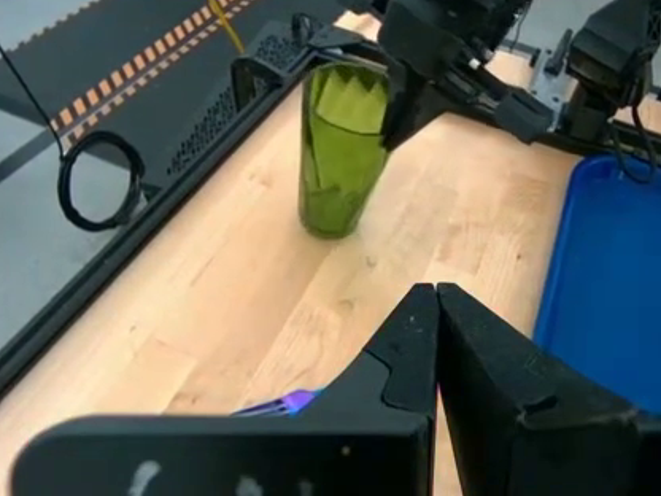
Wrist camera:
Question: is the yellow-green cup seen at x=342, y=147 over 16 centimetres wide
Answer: No

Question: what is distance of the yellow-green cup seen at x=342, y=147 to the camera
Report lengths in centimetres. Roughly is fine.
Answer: 41 centimetres, roughly.

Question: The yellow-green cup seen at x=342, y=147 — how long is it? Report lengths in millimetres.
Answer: I'd guess 170 millimetres.

